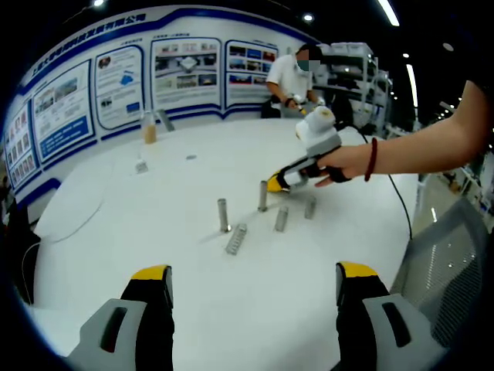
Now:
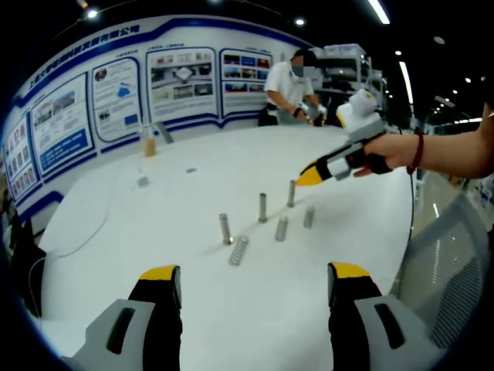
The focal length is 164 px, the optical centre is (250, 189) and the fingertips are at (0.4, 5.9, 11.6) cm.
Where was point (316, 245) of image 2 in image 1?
[317, 238]
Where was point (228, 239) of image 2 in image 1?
[226, 227]
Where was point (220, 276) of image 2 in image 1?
[217, 265]
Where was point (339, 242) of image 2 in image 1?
[340, 236]
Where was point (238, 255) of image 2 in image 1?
[235, 244]
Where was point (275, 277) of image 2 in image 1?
[274, 269]
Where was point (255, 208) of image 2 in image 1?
[255, 196]
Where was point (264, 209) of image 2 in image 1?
[264, 197]
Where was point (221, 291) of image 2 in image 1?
[217, 281]
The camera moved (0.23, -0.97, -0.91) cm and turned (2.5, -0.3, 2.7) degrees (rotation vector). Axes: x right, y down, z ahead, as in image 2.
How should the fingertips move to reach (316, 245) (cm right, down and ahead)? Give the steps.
Match in image 1: (317, 238)
Lens distortion: small
Without the rotation = (317, 238) rotated by (-2.5, 0.3, -2.7) degrees = (321, 243)
Shift in x = 321 - 316 = 5 px, too small to triangulate
Estimated depth ≈ 24.6 cm
Right of the camera ≈ 11.0 cm
Down from the camera ≈ 9.3 cm
From the fingertips = (right, down, depth) - fingertips = (11.0, 9.3, 24.6) - (0.4, 5.9, 11.6) = (10.6, 3.4, 13.0) cm
Is that point where the fingertips would close? no
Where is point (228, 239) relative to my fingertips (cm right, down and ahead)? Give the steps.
Match in image 1: (226, 227)
Lens distortion: small
Without the rotation = (226, 227) rotated by (-2.5, 0.3, -2.7) degrees = (229, 236)
Shift in y = 236 - 239 = -3 px, too small to triangulate
Estimated depth ≈ 25.5 cm
Right of the camera ≈ -3.6 cm
Down from the camera ≈ 8.0 cm
From the fingertips = (right, down, depth) - fingertips = (-3.6, 8.0, 25.5) - (0.4, 5.9, 11.6) = (-4.0, 2.1, 13.9) cm
Is that point where the fingertips would close? no
